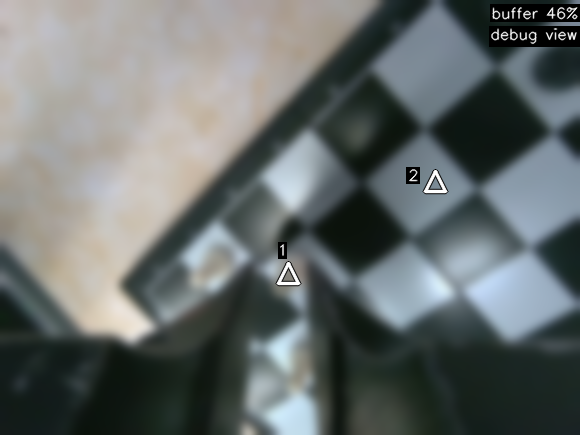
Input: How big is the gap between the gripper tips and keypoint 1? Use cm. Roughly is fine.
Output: About 1 centimetre.
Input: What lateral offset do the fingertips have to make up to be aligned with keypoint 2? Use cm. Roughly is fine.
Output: Right by 6 centimetres.
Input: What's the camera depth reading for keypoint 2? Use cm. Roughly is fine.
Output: About 14 centimetres.
